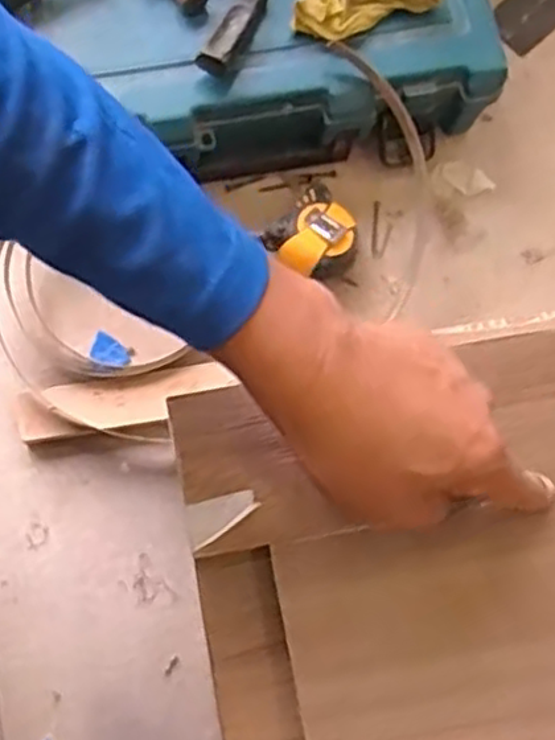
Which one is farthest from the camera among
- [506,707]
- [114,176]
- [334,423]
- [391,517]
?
[506,707]

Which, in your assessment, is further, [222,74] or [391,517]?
[222,74]

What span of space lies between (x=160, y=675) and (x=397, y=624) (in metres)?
0.287

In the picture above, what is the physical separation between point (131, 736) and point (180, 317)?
1.466 ft

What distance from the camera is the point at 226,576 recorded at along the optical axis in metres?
0.434

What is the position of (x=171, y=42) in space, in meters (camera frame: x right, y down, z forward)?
(-0.088, -0.268, 0.653)

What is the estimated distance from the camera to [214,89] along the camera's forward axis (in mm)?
643

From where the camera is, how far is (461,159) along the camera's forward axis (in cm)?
75.9

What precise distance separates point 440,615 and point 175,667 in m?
0.290

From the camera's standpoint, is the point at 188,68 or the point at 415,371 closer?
the point at 415,371

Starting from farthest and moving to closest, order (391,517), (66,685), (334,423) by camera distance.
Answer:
(66,685)
(391,517)
(334,423)

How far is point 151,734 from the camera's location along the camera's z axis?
629 millimetres

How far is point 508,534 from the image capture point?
17.20 inches

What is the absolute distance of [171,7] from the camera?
659 mm

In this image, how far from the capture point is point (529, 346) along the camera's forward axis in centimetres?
46.3

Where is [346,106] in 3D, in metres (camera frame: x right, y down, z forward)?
(0.055, -0.215, 0.666)

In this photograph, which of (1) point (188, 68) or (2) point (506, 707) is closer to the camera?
(2) point (506, 707)

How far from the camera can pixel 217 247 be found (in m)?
0.314

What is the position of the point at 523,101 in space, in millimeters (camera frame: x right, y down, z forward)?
(229, -253, 785)

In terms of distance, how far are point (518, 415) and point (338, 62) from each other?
1.159 ft

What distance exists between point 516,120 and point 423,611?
20.60 inches

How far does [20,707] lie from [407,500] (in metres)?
0.429

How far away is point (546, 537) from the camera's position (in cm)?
43.8
